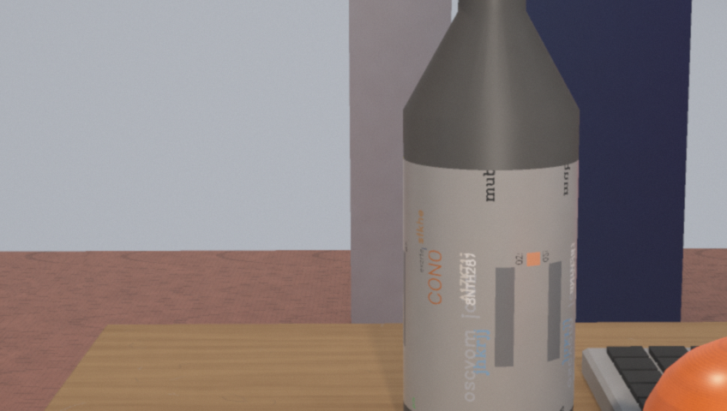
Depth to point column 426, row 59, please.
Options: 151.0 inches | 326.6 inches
151.0 inches
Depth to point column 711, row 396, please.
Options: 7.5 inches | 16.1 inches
16.1 inches
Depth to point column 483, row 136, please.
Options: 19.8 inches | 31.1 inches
19.8 inches
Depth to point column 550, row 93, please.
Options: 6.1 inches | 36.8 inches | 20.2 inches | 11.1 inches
20.2 inches
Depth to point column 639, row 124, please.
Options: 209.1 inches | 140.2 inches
140.2 inches
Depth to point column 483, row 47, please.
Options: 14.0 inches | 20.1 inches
20.1 inches
